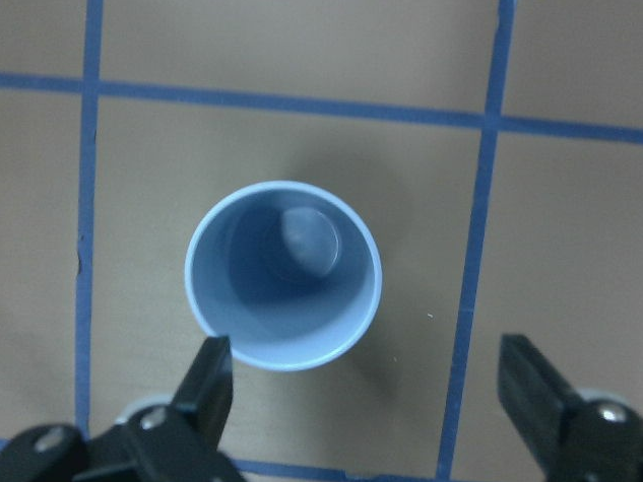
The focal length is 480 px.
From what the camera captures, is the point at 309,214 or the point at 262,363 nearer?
the point at 262,363

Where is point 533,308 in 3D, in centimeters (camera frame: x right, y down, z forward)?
(13.1, 4.2, 29.1)

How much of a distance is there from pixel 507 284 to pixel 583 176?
0.08m

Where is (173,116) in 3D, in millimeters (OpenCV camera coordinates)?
(-88, -74, 284)

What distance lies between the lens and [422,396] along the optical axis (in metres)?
0.30

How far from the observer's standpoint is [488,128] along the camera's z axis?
0.28m

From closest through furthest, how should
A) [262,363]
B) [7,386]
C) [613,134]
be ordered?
[262,363] → [613,134] → [7,386]

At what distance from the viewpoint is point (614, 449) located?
3.46 inches

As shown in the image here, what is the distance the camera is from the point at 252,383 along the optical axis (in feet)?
0.99

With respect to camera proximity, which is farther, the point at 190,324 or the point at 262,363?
the point at 190,324

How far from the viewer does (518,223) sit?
28.5 cm

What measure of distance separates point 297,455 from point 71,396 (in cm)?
15.0

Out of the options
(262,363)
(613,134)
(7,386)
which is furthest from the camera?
(7,386)

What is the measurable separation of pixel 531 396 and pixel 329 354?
0.09m

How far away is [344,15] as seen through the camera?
274mm

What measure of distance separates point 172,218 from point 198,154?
0.04m

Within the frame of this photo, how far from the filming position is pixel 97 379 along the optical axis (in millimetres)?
305

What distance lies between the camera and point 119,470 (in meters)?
0.09

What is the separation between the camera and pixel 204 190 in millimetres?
288

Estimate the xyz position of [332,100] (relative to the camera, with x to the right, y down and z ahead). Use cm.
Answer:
(0.7, -8.3, 28.0)

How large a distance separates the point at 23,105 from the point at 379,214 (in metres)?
0.22

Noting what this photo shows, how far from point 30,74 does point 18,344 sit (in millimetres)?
167

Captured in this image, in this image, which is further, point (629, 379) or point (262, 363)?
point (629, 379)
